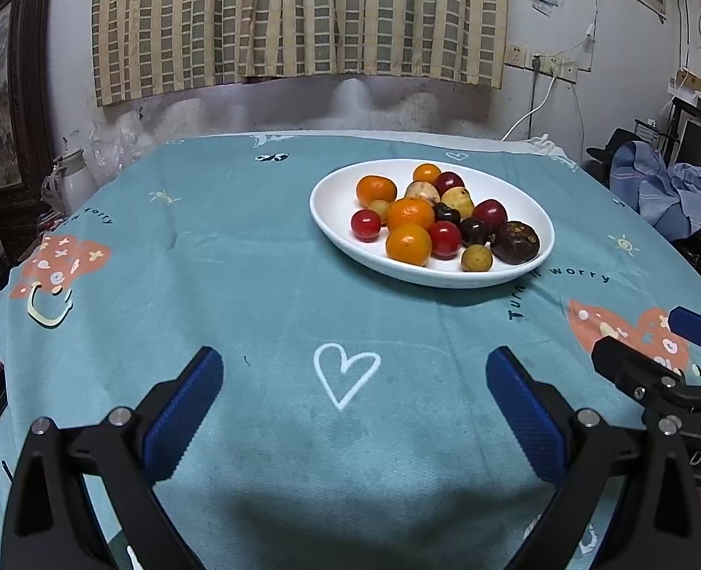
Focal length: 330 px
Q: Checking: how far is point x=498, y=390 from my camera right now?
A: 10.1 cm from the camera.
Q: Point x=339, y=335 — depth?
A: Somewhere near 22.6 cm.
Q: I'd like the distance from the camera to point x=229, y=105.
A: Estimated at 95.9 cm.
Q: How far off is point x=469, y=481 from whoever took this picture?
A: Roughly 14.2 cm.
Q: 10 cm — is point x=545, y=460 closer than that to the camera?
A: Yes
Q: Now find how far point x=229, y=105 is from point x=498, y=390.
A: Around 118.0 cm.
